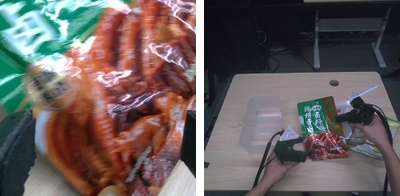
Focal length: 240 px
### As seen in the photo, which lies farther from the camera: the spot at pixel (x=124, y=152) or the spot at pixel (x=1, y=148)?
the spot at pixel (x=124, y=152)

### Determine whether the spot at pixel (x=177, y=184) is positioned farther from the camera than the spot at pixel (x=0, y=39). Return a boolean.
true

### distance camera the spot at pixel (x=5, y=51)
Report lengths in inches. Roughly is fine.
about 5 inches

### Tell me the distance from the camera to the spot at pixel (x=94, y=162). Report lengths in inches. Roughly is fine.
about 5 inches

